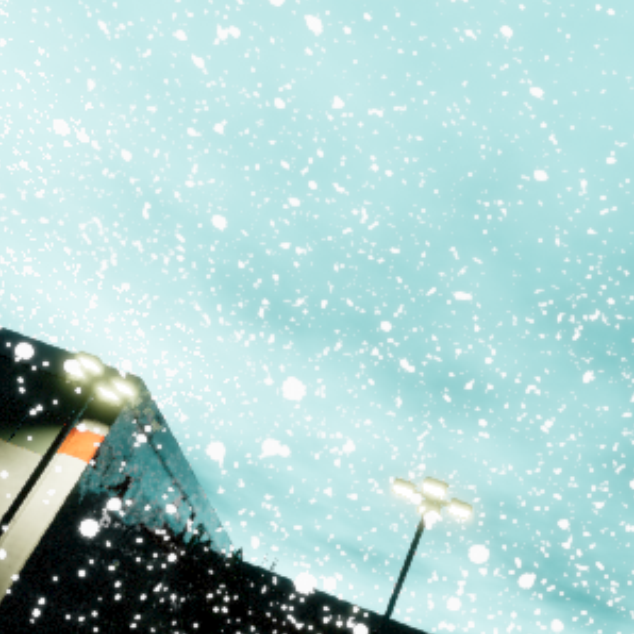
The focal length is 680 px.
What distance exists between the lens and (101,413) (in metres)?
23.7

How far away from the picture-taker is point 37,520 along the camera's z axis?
21475 millimetres

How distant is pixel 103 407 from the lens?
23.8 meters

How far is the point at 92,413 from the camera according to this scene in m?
23.7

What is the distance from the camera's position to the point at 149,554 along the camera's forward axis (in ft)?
96.6

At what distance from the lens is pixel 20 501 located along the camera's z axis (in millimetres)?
20118

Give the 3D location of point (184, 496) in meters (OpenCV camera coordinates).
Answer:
(-6.04, 8.51, 31.02)

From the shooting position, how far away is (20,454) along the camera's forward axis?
2315cm

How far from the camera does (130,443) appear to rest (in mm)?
25366

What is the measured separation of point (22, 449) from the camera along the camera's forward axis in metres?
23.2

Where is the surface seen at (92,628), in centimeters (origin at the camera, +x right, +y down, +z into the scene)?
(-895, 1260, 2626)

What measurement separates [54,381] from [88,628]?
9.92 m

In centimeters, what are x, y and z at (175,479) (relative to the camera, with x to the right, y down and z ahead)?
(-603, 727, 2930)
